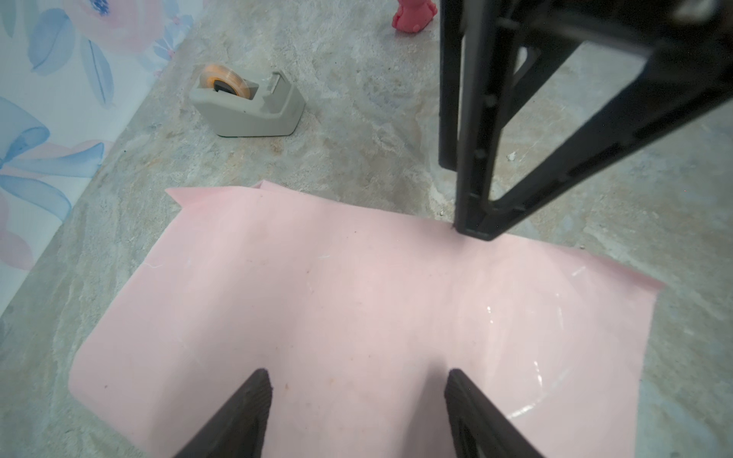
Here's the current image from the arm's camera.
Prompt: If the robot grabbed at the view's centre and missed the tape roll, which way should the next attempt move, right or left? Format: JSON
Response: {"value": "left"}

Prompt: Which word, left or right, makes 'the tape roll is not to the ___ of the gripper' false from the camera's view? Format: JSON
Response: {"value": "left"}

